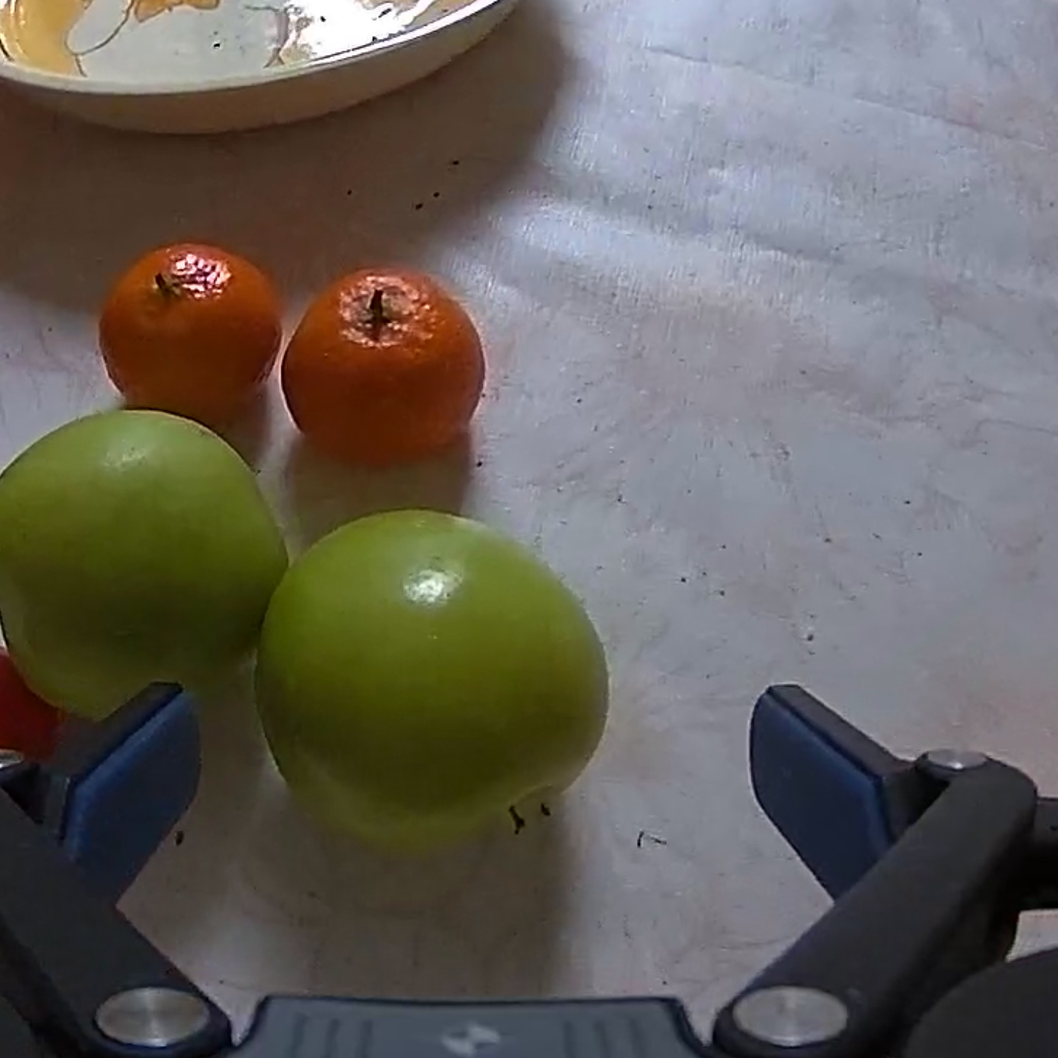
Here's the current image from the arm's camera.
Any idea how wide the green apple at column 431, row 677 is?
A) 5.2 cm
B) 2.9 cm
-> A) 5.2 cm
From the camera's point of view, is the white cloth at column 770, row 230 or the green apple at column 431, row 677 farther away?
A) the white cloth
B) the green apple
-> A) the white cloth
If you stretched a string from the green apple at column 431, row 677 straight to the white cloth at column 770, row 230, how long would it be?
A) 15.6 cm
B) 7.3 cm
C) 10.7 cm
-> A) 15.6 cm
